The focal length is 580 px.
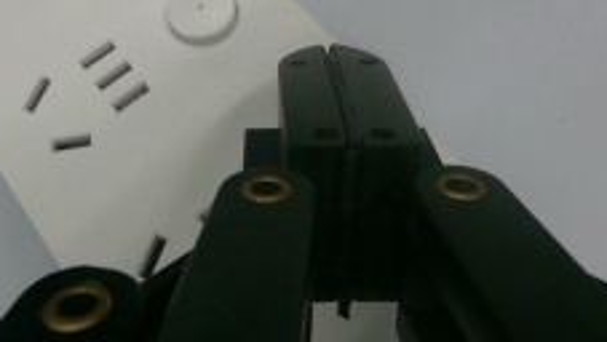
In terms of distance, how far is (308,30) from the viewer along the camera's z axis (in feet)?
0.384

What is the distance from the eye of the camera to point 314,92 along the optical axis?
9.3 centimetres

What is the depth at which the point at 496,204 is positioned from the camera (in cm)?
7.5

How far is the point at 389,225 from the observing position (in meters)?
0.085

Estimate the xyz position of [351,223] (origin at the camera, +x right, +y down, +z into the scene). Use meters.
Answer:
(0.007, 0.007, 0.085)

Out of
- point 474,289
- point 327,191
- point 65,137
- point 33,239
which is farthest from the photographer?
point 33,239

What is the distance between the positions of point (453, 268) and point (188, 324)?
1.18 inches

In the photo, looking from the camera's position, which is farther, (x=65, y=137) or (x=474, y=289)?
(x=65, y=137)

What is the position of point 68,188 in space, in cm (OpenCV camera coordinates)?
(-4.4, 0.3, 10.8)

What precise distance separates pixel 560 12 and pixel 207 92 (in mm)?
97

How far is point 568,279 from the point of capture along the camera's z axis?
0.206 feet

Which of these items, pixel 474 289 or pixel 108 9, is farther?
pixel 108 9

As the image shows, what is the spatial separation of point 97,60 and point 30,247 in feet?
0.165

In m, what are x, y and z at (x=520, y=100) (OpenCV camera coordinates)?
(0.053, -0.018, 0.143)

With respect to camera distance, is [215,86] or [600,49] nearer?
[215,86]

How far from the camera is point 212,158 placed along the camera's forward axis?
10.9 cm

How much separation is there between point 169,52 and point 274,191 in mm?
52

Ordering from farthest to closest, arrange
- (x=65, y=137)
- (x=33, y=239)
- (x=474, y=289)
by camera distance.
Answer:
(x=33, y=239) > (x=65, y=137) > (x=474, y=289)

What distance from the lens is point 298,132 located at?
0.275ft

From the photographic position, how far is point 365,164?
82mm

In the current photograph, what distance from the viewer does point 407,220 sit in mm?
81

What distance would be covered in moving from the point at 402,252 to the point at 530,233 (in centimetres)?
2.0

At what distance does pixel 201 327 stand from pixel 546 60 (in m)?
0.122
